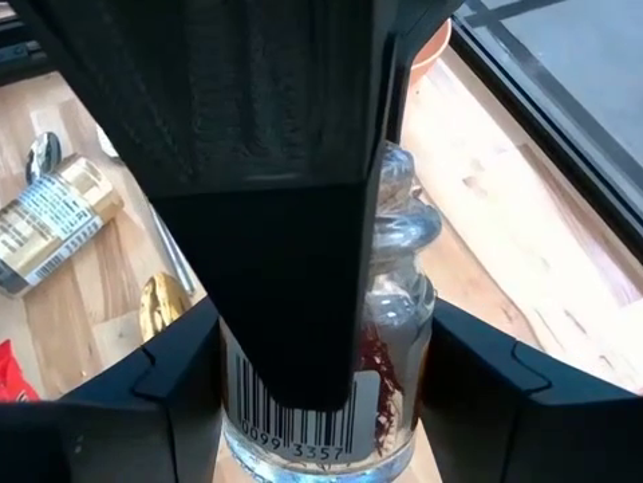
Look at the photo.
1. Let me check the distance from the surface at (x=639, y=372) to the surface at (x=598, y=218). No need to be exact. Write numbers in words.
One hundred thirty-nine millimetres.
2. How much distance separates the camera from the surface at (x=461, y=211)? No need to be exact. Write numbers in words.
Four hundred thirteen millimetres.
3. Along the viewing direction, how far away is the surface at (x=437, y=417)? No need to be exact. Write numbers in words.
Ninety-six millimetres.
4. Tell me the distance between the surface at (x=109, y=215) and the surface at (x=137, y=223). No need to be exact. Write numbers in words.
Twenty-nine millimetres.
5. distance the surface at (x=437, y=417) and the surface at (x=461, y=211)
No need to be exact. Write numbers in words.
Three hundred forty millimetres.
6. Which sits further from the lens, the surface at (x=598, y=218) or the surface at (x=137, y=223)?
The surface at (x=598, y=218).
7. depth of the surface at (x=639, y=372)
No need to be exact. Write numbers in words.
Three hundred sixty-six millimetres.
